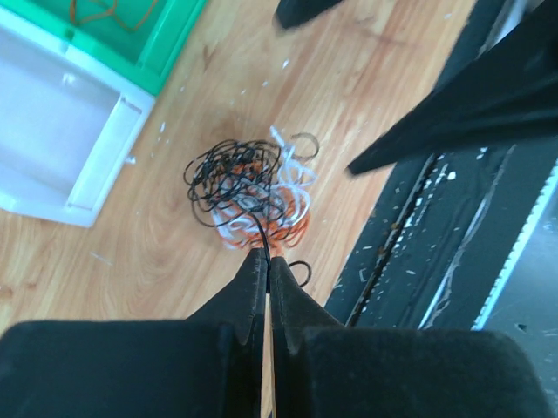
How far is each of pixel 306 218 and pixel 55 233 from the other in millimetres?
228

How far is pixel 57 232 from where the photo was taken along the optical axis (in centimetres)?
33.0

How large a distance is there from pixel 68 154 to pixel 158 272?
0.131 metres

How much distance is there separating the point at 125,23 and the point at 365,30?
21.5cm

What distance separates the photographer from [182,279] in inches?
13.79

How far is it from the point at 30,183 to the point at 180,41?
170 mm

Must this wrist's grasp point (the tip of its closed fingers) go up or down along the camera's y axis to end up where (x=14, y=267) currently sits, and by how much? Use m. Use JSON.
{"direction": "down", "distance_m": 0.033}

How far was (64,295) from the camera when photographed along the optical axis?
33.6 cm

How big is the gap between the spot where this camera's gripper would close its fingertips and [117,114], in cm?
20.6

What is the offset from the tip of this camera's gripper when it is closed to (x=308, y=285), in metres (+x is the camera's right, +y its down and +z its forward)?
(0.033, 0.055, 0.220)

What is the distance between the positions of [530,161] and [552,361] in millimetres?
221

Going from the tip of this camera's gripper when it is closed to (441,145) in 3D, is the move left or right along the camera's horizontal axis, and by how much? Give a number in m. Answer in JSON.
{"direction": "right", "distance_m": 0.065}

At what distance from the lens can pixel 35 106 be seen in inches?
12.48

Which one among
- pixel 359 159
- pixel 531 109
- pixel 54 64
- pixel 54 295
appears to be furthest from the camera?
pixel 54 295

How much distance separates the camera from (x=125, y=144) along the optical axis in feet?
0.988

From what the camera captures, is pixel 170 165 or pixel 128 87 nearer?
pixel 128 87

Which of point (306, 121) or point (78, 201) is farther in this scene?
point (306, 121)

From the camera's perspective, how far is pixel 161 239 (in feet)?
1.130

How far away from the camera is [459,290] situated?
0.388 metres

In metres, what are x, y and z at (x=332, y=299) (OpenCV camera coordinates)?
(0.054, 0.090, 0.378)

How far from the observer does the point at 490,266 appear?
1.281 ft

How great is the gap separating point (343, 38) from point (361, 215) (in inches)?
6.57

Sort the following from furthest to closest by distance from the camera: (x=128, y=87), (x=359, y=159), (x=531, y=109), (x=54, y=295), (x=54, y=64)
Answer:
(x=54, y=295) → (x=54, y=64) → (x=128, y=87) → (x=359, y=159) → (x=531, y=109)

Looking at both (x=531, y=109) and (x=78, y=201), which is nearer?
(x=531, y=109)

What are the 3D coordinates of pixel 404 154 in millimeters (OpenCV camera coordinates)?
(44, -19, 134)

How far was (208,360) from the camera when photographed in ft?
0.112

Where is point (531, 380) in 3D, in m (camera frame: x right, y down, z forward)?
(0.022, 0.015, 0.033)
